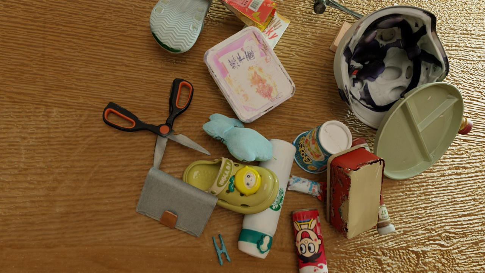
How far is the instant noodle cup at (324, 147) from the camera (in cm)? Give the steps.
Edge pixels: (298, 165), (343, 123)
Physical size across the line of sight ≈ 12.7 cm
Apparent size = √((343 - 298)² + (165 - 123)²) = 62 px
Focal length ≈ 350 px
Distance = focal length · physical size / apparent size = 350 · 12.7 / 62 = 71.7 cm
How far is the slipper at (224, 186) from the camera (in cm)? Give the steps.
Edge pixels: (183, 172), (276, 196)
Physical size across the line of sight ≈ 17.4 cm
Apparent size = √((276 - 183)² + (196 - 172)²) = 96 px
Distance = focal length · physical size / apparent size = 350 · 17.4 / 96 = 63.4 cm
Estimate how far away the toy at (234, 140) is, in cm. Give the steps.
Edge pixels: (210, 115), (270, 158)
Physical size across the line of sight ≈ 14.4 cm
Apparent size = √((270 - 210)² + (158 - 115)²) = 74 px
Distance = focal length · physical size / apparent size = 350 · 14.4 / 74 = 68.1 cm
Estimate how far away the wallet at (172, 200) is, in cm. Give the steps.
Edge pixels: (142, 187), (208, 219)
Physical size across the line of sight ≈ 13.1 cm
Apparent size = √((208 - 142)² + (219 - 187)²) = 73 px
Distance = focal length · physical size / apparent size = 350 · 13.1 / 73 = 62.8 cm
